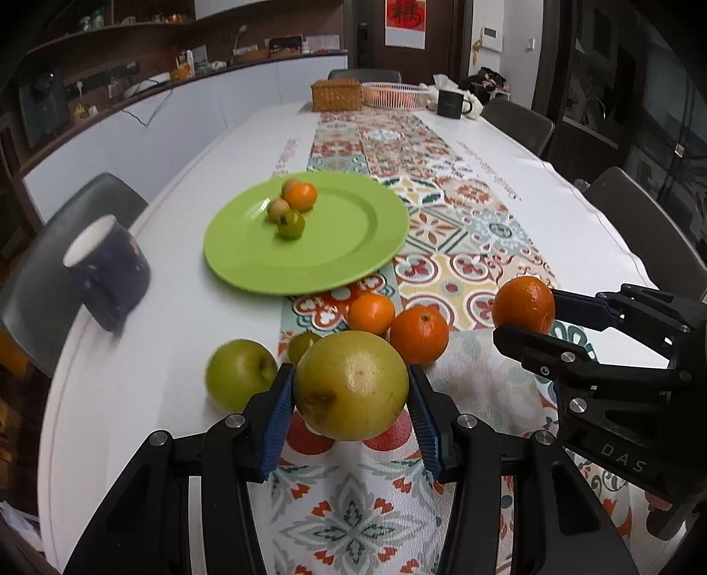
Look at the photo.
<question>To get the white basket near (393, 95) over to the green apple near (239, 374), would it have to go right or left in the image?</question>
<answer>left</answer>
<question>Quick one: is the black mug closer to the lens than the green apple near (239, 374), or farther?</question>
<answer>farther</answer>
<question>Relative to the black mug, which way is the wicker box near (337, 95) in the photo: right or left?</question>
<answer>left</answer>
<question>Relative position in the image: is the large yellow-green apple near (351, 386) right or left of the green apple near (239, 374)?</question>
<answer>right</answer>
<question>From this view, does the large yellow-green apple near (351, 386) appear wider than 8.3 cm?</question>
<answer>no</answer>
